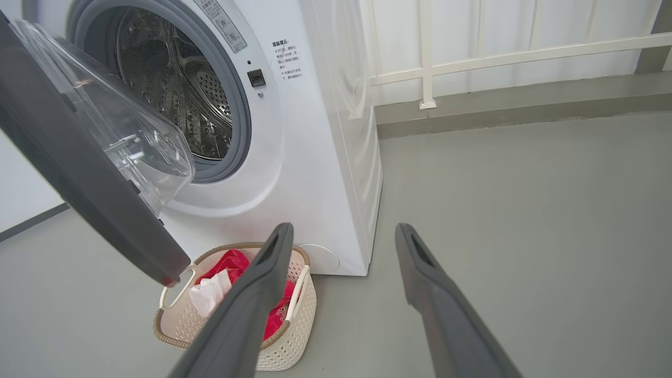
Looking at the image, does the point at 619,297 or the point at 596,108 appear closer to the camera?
the point at 619,297

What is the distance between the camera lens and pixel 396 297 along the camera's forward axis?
0.586m

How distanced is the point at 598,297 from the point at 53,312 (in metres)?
1.503

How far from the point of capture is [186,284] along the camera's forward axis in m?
0.581

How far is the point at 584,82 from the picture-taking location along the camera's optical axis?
1.062 meters

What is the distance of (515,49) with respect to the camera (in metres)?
1.076

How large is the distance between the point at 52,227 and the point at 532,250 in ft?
7.084

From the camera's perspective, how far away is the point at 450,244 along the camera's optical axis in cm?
66.5

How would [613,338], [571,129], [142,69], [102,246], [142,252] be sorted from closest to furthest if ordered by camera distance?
[142,252] → [613,338] → [142,69] → [571,129] → [102,246]

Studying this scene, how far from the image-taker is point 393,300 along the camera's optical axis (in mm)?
582

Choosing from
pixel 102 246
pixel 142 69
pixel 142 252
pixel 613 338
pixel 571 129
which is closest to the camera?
pixel 142 252

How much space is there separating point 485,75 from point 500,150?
527 millimetres

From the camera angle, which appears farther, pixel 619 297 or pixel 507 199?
pixel 507 199

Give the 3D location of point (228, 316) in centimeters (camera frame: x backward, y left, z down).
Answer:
(-6.7, 2.8, 2.8)

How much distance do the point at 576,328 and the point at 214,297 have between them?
705 millimetres

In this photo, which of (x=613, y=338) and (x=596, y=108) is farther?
(x=596, y=108)

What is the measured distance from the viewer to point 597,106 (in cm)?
94.6

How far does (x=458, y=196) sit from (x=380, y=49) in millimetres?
847

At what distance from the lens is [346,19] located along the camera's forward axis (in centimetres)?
49.8

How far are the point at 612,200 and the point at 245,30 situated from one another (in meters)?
0.937

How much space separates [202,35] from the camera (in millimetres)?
361

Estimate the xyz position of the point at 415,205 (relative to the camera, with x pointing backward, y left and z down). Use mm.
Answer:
(-814, -254, -15)

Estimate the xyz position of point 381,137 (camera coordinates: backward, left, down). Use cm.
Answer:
(-122.6, -22.0, -34.7)
